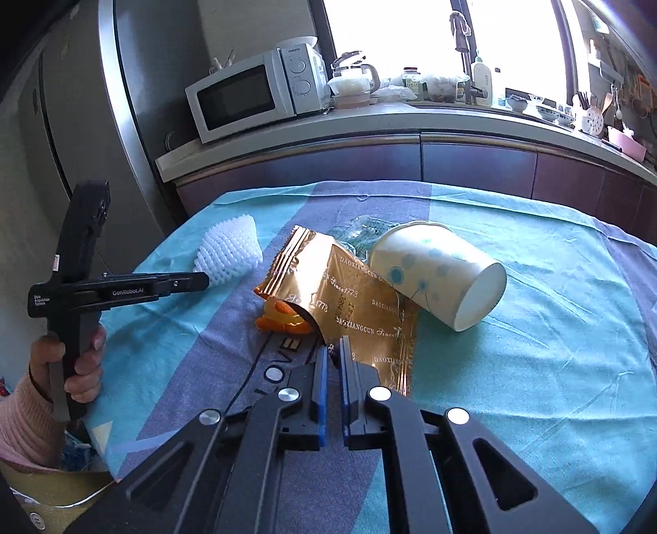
(1) From where the camera stands, is the microwave located at [250, 95] or the white paper cup located at [439, 275] closer?
A) the white paper cup
B) the microwave
Solution: A
(2) Is the surface at [163, 126] nearer the camera than the gold snack wrapper located at [349, 303], or is it the reverse?
A) the gold snack wrapper located at [349, 303]
B) the surface at [163, 126]
Solution: A
(3) Going by depth from the camera, is the kitchen counter located at [369, 123] the nearer one relative to the surface at [346, 495]?
A) No
B) Yes
Solution: A
(4) What's the range from the camera to the surface at [240, 100]?
A) 0.613 m
B) 2.518 m
C) 0.981 m
D) 1.572 m
Solution: A
(5) Give the range difference of the surface at [219, 166] relative to the surface at [330, 431].
A) 0.937 m
B) 0.465 m
C) 1.891 m
Solution: B
(6) How far does the surface at [396, 162] lie from the point of view of this shot?
A) 0.534 m
B) 1.127 m
C) 2.379 m
Solution: A
(7) Is the surface at [365, 139] less than 1 m out from the lens?
A) Yes
B) No
Solution: A
(8) In the actual world, the gold snack wrapper located at [349, 303] is how far from the surface at [163, 126]?
A) 1.547 m
B) 0.894 m
C) 0.517 m
Solution: B
